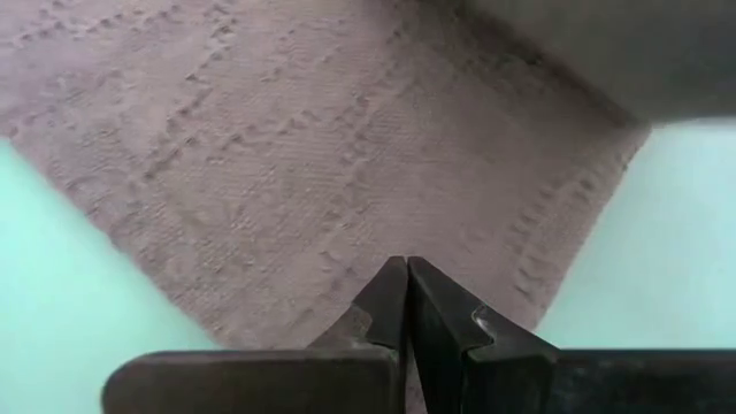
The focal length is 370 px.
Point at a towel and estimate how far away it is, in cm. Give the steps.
Position in the image: (288, 161)
Edges: (44, 174), (623, 174)
Apparent span = 623 - 44 = 579 px
True span ≈ 21.3 cm
Distance from the camera = focal length * true span / apparent span = 370 * 21.3 / 579 = 13.6 cm
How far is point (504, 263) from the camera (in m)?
0.130
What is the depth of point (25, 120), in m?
0.130
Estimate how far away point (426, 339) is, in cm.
8.1
